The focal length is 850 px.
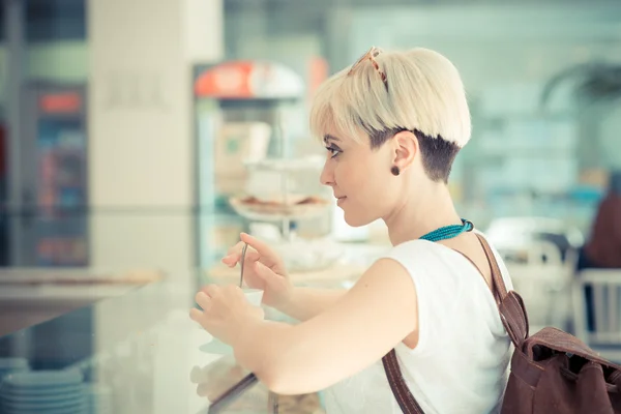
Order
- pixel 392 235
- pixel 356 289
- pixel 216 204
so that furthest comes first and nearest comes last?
pixel 216 204, pixel 392 235, pixel 356 289

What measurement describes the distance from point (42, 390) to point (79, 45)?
5776mm

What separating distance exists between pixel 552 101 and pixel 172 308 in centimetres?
528

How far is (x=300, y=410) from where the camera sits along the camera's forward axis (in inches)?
51.4

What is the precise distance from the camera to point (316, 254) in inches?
78.2

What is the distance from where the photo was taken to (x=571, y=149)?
643 centimetres

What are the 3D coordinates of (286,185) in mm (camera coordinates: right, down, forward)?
(-64, -56, 2230)

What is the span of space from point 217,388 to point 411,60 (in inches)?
20.8

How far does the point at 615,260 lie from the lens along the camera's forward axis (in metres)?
5.25

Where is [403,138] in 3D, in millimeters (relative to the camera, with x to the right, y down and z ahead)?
(118, -87, 1075)

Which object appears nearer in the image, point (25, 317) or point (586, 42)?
point (25, 317)

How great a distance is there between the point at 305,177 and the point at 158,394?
1627mm

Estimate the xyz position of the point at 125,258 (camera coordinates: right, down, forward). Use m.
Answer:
(-1.30, 0.36, 5.96)

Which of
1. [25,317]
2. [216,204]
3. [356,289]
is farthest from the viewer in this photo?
[216,204]

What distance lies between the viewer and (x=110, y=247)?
603 centimetres

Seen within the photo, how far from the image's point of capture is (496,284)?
1.09 m

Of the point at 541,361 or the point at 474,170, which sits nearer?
the point at 541,361

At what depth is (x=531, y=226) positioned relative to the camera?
21.0 ft

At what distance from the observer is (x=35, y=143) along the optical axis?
6441mm

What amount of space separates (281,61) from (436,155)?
5.44 meters

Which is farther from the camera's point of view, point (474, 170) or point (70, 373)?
point (474, 170)

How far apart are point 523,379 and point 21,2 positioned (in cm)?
630

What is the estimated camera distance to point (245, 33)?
655 centimetres
